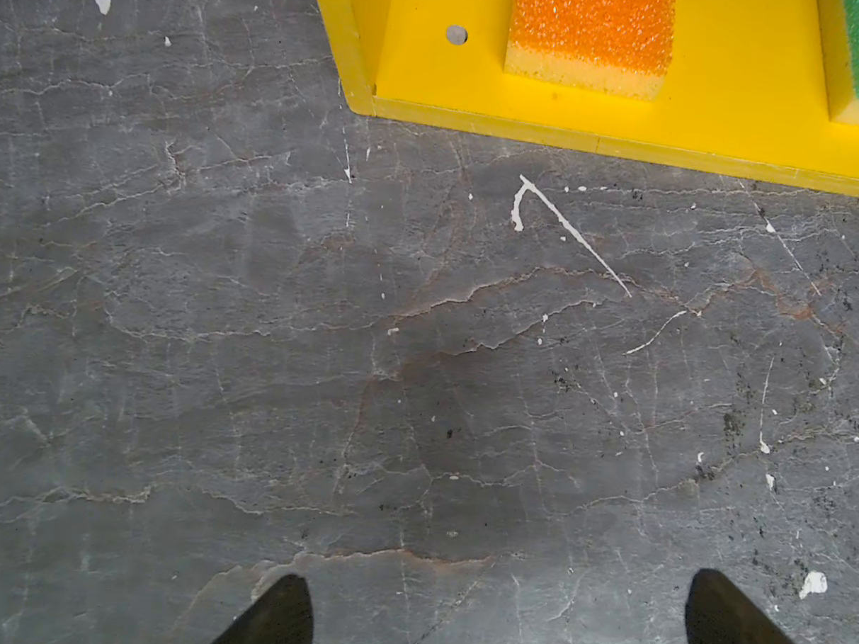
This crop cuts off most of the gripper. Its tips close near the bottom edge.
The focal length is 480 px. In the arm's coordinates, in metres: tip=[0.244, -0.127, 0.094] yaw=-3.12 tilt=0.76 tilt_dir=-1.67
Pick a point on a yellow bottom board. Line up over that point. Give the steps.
Yellow bottom board: pixel (736, 117)
Going straight down, the gripper lands at: (471, 554)
Error right in the image ~ 0.119 m
Error up in the image ~ 0.173 m
Image right, in the arm's axes = (cos(yaw), sin(yaw)) = (cos(-3.12), sin(-3.12)) = (-1.000, -0.022)
Image up, in the arm's axes = (-sin(yaw), cos(yaw)) = (0.022, -1.000)
Move = error right * image right + error up * image up = 0.119 * (-1.000, -0.022) + 0.173 * (0.022, -1.000) = (-0.115, -0.176) m
New position = tip + move = (0.244, -0.127) + (-0.115, -0.176) = (0.129, -0.303) m
Length of the move = sqrt((-0.115)**2 + (-0.176)**2) = 0.210 m
Lined up before the move (within 0.02 m)? 0.210 >= 0.02, so no
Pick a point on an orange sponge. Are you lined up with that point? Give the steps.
Orange sponge: pixel (589, 35)
Going straight down, the gripper lands at: (471, 554)
Error right in the image ~ 0.045 m
Error up in the image ~ 0.191 m
Image right, in the arm's axes = (cos(yaw), sin(yaw)) = (cos(-3.12), sin(-3.12)) = (-1.000, -0.022)
Image up, in the arm's axes = (-sin(yaw), cos(yaw)) = (0.022, -1.000)
Move = error right * image right + error up * image up = 0.045 * (-1.000, -0.022) + 0.191 * (0.022, -1.000) = (-0.041, -0.192) m
New position = tip + move = (0.244, -0.127) + (-0.041, -0.192) = (0.203, -0.319) m
Length of the move = sqrt((-0.041)**2 + (-0.192)**2) = 0.196 m
Lined up (within 0.02 m)? 0.196 >= 0.02, so no
